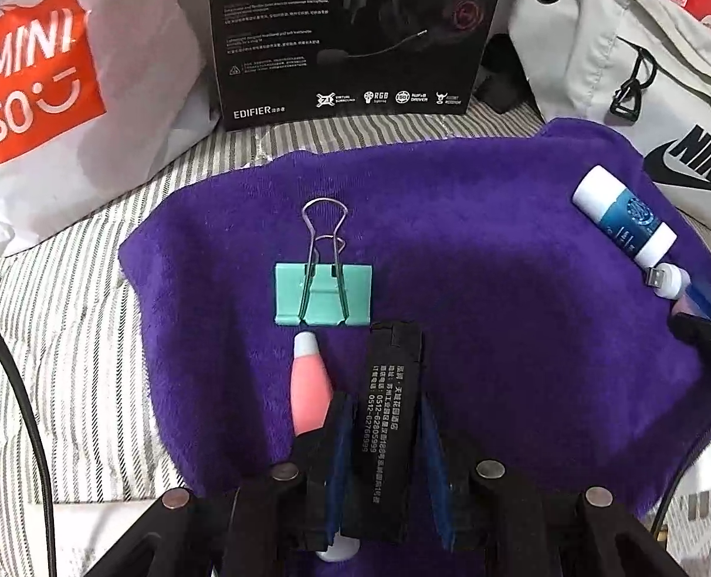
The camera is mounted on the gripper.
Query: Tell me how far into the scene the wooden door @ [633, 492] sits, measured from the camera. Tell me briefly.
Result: I can't find the wooden door in this picture.
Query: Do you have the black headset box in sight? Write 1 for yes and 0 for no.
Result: 1
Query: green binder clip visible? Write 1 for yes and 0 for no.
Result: 1
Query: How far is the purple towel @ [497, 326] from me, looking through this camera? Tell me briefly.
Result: About 16.1 cm.
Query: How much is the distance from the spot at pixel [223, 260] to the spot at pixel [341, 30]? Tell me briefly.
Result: Estimated: 18.1 cm.
